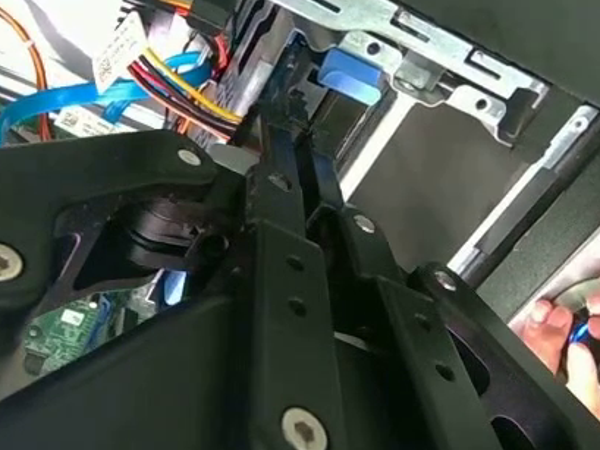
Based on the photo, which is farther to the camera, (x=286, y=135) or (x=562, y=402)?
(x=286, y=135)

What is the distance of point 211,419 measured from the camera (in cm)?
6.9

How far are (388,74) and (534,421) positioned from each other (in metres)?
0.092

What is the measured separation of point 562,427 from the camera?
0.098 m

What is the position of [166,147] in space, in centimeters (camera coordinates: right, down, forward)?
(-2.6, -1.5, 11.0)

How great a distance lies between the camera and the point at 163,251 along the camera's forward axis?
0.371 ft

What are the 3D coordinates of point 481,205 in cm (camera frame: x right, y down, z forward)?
(5.6, -0.6, 18.8)

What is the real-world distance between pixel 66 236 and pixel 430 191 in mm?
179

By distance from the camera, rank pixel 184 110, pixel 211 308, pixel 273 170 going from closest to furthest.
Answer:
1. pixel 211 308
2. pixel 273 170
3. pixel 184 110

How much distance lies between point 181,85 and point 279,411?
11.6 centimetres

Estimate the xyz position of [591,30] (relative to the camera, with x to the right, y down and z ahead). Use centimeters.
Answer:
(6.9, -4.6, 14.0)

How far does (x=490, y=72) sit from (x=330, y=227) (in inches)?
2.33

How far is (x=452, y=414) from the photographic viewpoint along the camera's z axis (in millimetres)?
80

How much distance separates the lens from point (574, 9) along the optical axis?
137mm

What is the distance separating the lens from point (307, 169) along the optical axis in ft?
0.472

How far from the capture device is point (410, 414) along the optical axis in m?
0.081

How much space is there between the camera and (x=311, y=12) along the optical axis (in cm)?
13.3

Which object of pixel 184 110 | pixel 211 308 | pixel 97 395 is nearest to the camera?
pixel 97 395

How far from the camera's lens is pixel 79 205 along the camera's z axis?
0.278 feet

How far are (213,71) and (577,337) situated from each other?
0.337 metres

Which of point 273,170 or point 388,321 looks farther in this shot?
point 273,170

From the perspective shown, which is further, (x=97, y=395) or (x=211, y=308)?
(x=211, y=308)

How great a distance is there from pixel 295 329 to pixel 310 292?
0.034ft
